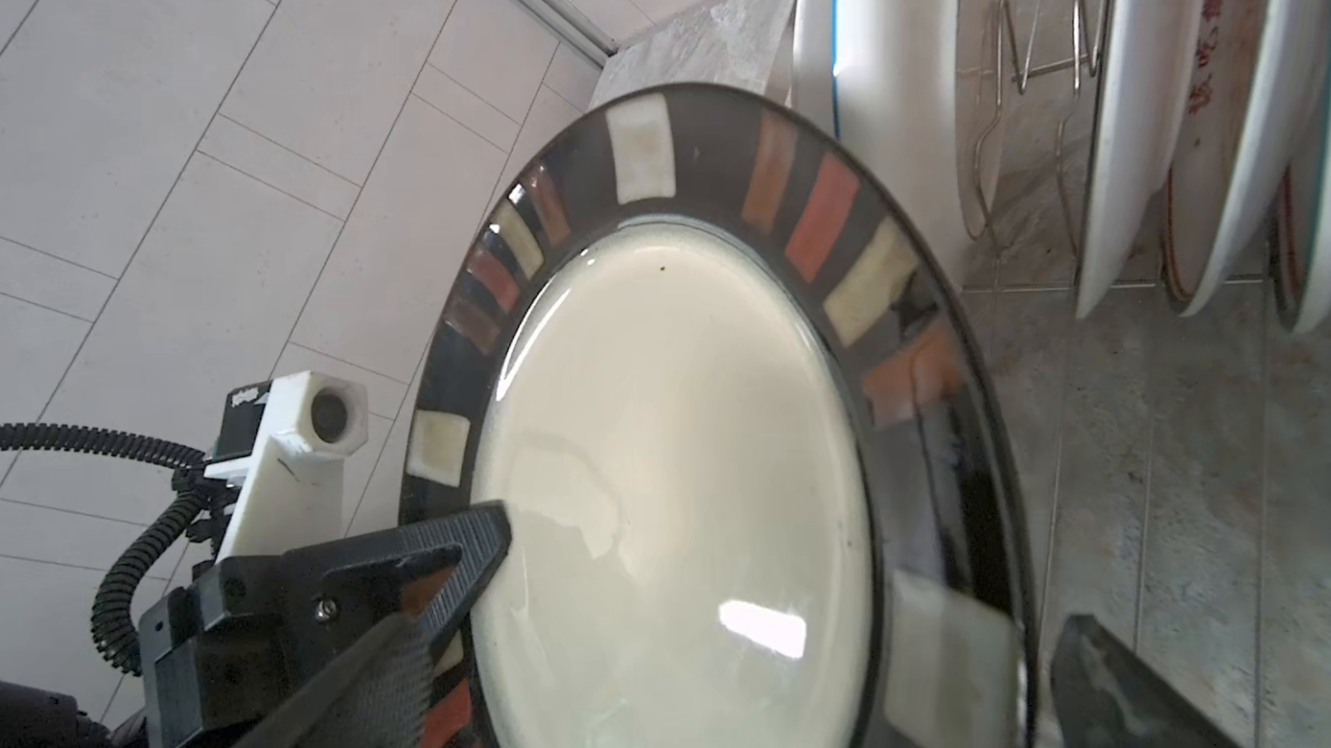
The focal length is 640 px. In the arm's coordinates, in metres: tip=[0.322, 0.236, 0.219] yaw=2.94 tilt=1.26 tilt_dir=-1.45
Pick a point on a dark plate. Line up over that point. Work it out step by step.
Dark plate: at (739, 171)
Going straight down, the gripper lands at: (859, 684)
Offset right in the image ≈ 0.000 m
Offset up in the image ≈ 0.102 m
Image right, in the arm's axes = (cos(yaw), sin(yaw)) = (cos(2.94), sin(2.94)) = (-0.980, 0.200)
Image up, in the arm's axes = (-sin(yaw), cos(yaw)) = (-0.200, -0.980)
Move = offset right * image right + offset up * image up = 0.000 * (-0.980, 0.200) + 0.102 * (-0.200, -0.980) = (-0.020, -0.100) m
Target = tip + move = (0.322, 0.236) + (-0.020, -0.100) = (0.302, 0.136) m
Length of the move = sqrt((-0.020)^2 + (-0.100)^2) = 0.102 m
Lined up already (within 0.02 m)? 0.102 >= 0.02, so no
